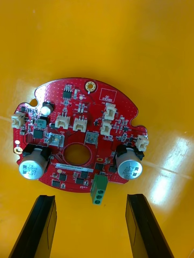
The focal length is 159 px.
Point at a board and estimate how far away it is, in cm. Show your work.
Pixel: (80, 133)
Endpoints: (14, 111), (142, 159)
Size in the image = sqrt((142 - 14)^2 + (159 - 111)^2) = 137 px
Actual size ≈ 8.9 cm
Depth = focal length * actual size / size in the image = 159 * 8.9 / 137 = 10.3 cm
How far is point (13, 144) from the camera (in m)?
0.120
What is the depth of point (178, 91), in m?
0.112
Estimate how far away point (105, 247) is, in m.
0.150
